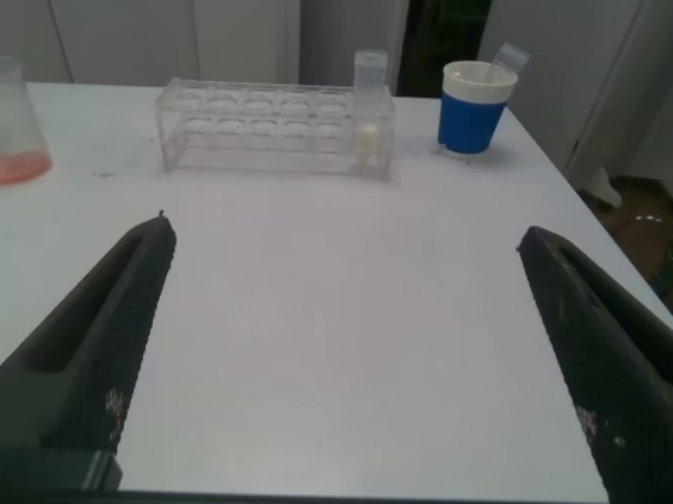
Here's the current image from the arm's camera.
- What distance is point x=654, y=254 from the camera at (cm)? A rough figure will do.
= 161
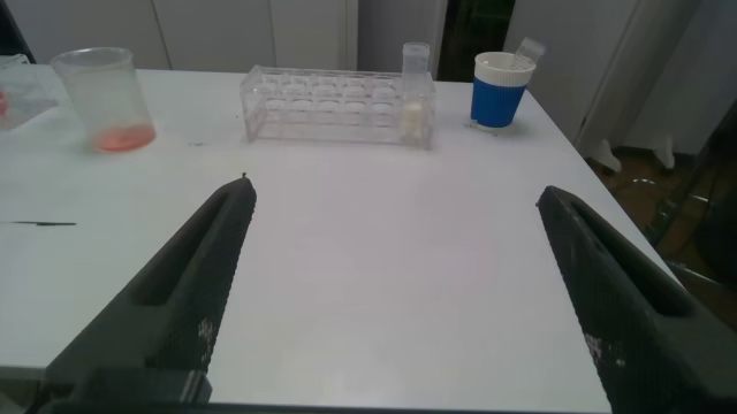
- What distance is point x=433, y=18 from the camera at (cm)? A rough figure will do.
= 112
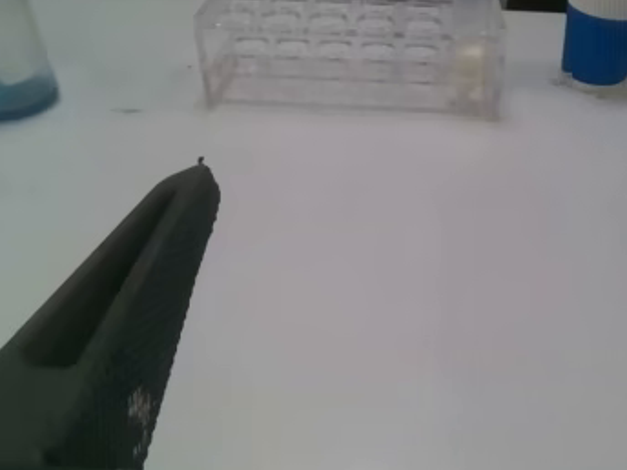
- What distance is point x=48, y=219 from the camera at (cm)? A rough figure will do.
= 40
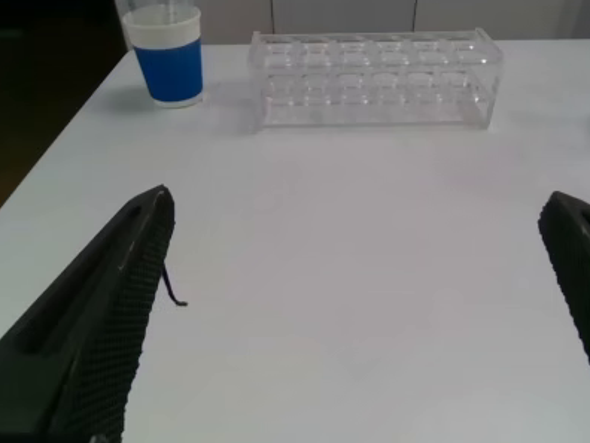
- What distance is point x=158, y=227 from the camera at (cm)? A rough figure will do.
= 11
